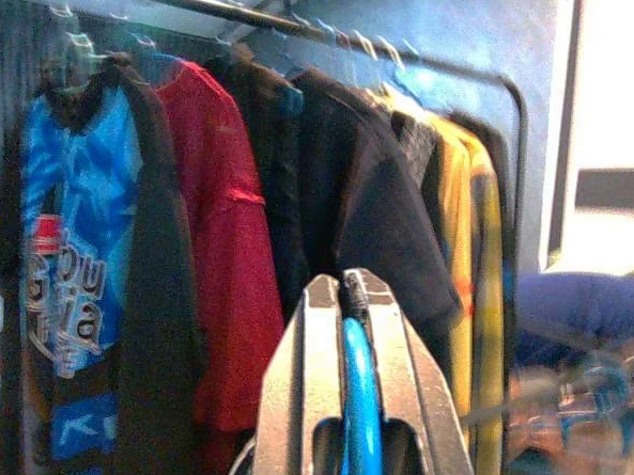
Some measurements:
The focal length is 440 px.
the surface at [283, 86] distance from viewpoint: 44.2 centimetres
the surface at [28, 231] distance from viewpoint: 49.4 centimetres
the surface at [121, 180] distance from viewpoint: 39.7 centimetres
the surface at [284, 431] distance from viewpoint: 6.7 centimetres
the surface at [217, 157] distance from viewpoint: 39.5 centimetres
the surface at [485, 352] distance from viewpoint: 55.8 centimetres
